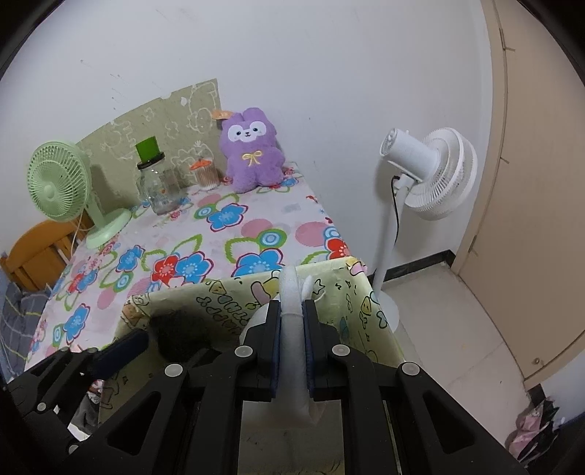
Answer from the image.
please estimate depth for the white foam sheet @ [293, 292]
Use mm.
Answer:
114 millimeters
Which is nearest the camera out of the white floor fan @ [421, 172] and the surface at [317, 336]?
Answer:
the surface at [317, 336]
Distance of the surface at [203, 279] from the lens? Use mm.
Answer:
301 millimeters
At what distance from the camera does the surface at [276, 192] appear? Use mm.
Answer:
470 millimeters
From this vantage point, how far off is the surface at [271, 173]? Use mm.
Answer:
478 millimeters
